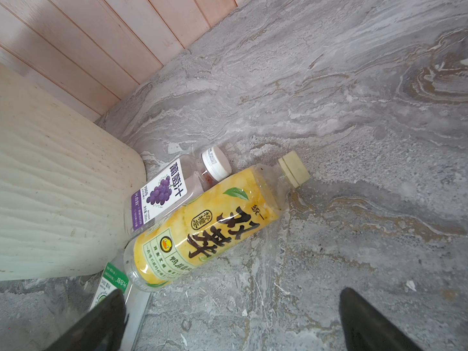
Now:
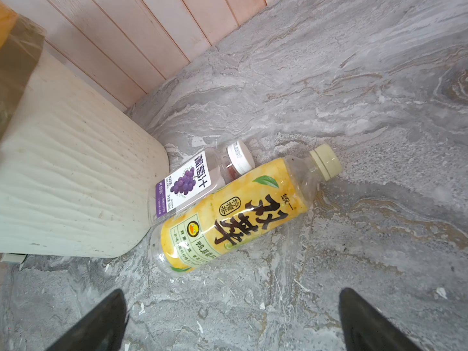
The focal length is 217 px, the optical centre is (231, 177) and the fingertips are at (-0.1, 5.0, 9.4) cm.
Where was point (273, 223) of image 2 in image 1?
[246, 233]
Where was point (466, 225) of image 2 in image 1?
[430, 219]
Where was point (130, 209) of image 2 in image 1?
[105, 223]
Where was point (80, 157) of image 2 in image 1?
[45, 175]
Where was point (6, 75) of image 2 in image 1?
out of view
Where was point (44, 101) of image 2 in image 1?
out of view
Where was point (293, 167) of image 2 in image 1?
[262, 177]
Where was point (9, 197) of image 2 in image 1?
out of view
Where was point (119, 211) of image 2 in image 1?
[93, 227]
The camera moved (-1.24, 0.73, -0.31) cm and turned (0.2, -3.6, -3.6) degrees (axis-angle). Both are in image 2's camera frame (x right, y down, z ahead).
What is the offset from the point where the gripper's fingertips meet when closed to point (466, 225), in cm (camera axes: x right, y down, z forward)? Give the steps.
In image 1: (430, 219)
Lens distortion: small
Without the rotation = (430, 219) rotated by (-0.2, 3.6, 3.6) degrees = (453, 236)
Disparity in x = 453 − 466 = -13 px
Pixels from centre = 453 − 231 = 222 px
Depth = (focal length × move right − pixels from centre × move ahead) / disparity = (217 × (-1.24) − 222 × (-0.31)) / (-13) = (-269.08 − (-68.82)) / (-13) = -200.26 / (-13) = 15.4 cm
Right of the camera ≈ 16.8 cm
Down from the camera ≈ 3.2 cm
Offset = (right, down, depth) − fingertips = (16.8, 3.2, 15.4) − (-0.1, 5.0, 9.4) = (16.9, -1.8, 6.0) cm
Would the fingertips close on that exact spot? no
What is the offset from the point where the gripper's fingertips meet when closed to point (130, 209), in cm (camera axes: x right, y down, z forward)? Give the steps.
In image 1: (105, 223)
Lens distortion: small
Without the rotation = (105, 223) rotated by (-0.2, 3.6, 3.6) degrees = (120, 215)
Disparity in x = 120 − 130 = -10 px
Pixels from centre = 120 − 231 = -111 px
Depth = (focal length × move right − pixels from centre × move ahead) / disparity = (217 × (-1.24) − (-111) × (-0.31)) / (-10) = (-269.08 − 34.41) / (-10) = -303.49 / (-10) = 30.3 cm
Right of the camera ≈ -14.1 cm
Down from the camera ≈ 4.2 cm
Offset = (right, down, depth) − fingertips = (-14.1, 4.2, 30.3) − (-0.1, 5.0, 9.4) = (-14.0, -0.8, 20.9) cm
Would the fingertips close on that exact spot? no
